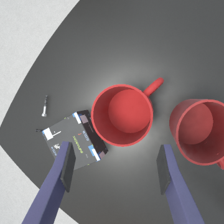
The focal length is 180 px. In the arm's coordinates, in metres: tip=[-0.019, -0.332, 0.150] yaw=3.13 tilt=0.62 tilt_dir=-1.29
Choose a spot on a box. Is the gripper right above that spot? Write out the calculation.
Box: pixel (79, 137)
Where the gripper would land if it went straight down: (138, 120)
Gap right in the picture ≈ -0.094 m
Gap up in the picture ≈ -0.029 m
Picture right, in the arm's axes = (cos(yaw), sin(yaw)) = (cos(3.13), sin(3.13)) = (-1.000, 0.012)
Picture up, in the arm's axes = (-sin(yaw), cos(yaw)) = (-0.012, -1.000)
Move = gap right × picture right + gap up × picture up = -0.094 × (-1.000, 0.012) + (-0.029) × (-0.012, -1.000) = (0.094, 0.028) m
New position = tip + move = (-0.019, -0.332) + (0.094, 0.028) = (0.075, -0.304) m
Distance to move = √(0.094² + 0.028²) = 0.098 m
Lined up (within 0.02 m)? 0.098 ≥ 0.02, so no
